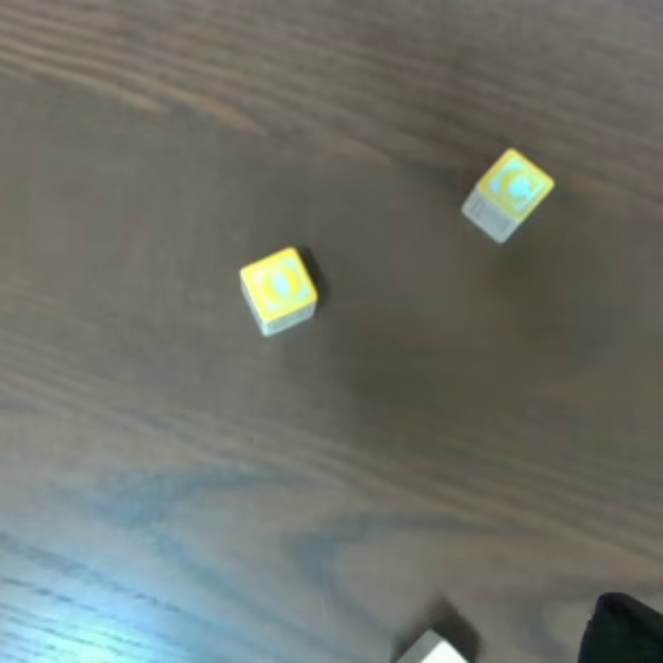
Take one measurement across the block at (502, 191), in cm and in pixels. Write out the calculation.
Actual span ≈ 2.9 cm
Edge pixels: (484, 175), (527, 213)
Apparent span = sqrt((527 - 484)^2 + (213 - 175)^2) = 57 px
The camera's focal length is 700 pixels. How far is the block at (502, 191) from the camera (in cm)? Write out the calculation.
Depth = focal length * actual span / apparent span = 700 * 2.9 / 57 = 35.6 cm
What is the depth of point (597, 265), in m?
0.37
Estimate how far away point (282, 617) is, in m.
0.34
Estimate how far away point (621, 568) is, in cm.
34.4
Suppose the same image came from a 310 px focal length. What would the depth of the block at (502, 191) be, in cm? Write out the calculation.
Depth = focal length * actual span / apparent span = 310 * 2.9 / 57 = 15.8 cm
